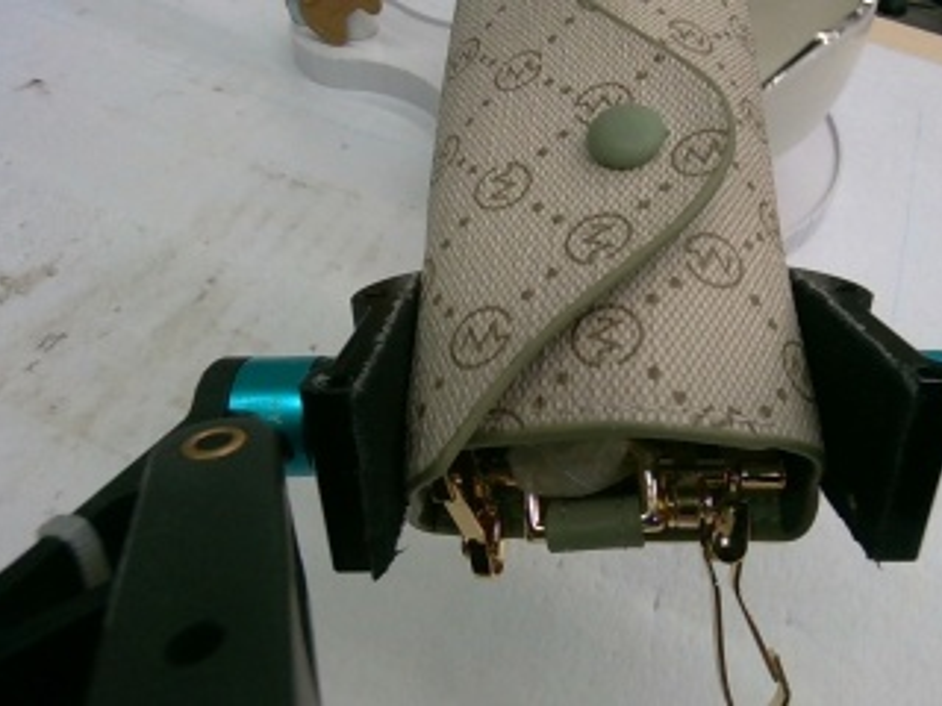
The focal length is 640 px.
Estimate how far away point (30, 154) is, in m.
0.252
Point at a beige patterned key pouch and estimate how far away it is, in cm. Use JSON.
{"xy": [610, 336], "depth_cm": 8.7}
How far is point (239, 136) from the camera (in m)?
0.266
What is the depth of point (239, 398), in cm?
8.4
